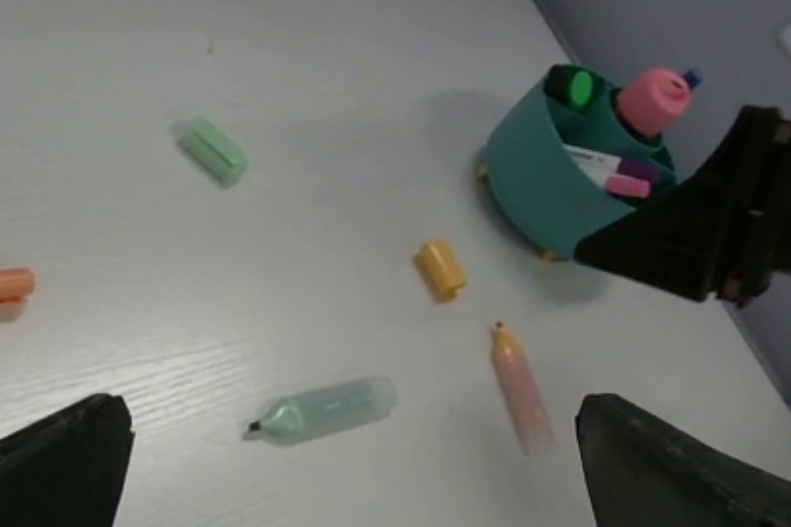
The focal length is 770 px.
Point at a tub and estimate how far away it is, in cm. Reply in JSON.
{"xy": [542, 179], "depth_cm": 59.1}
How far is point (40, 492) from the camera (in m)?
0.114
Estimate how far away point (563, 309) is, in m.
0.635
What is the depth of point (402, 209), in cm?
58.4
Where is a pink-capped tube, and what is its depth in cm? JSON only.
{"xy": [658, 99], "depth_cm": 56.5}
